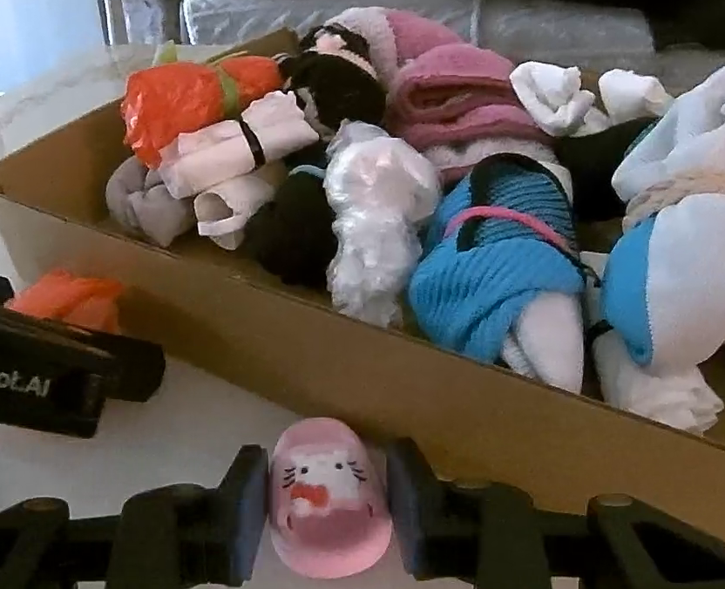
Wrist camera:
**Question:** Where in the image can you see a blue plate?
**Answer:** I don't see the blue plate anywhere in the frame.

**Question:** Point to the shallow cardboard box.
**Answer:** (508, 416)

**Question:** Tell me the distance from the camera to the small pink cat-face slipper.
**Answer:** 5.0 inches.

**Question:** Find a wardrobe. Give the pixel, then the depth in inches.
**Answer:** No wardrobe in view, so I can't say.

